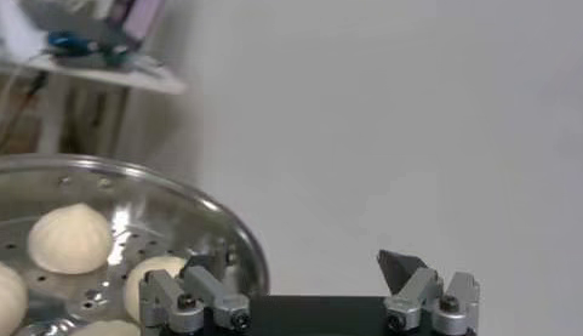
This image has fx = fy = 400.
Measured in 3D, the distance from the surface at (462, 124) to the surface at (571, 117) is ten centimetres.
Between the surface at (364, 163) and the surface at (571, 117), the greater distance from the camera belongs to the surface at (364, 163).
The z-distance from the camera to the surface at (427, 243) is forty-five centimetres.
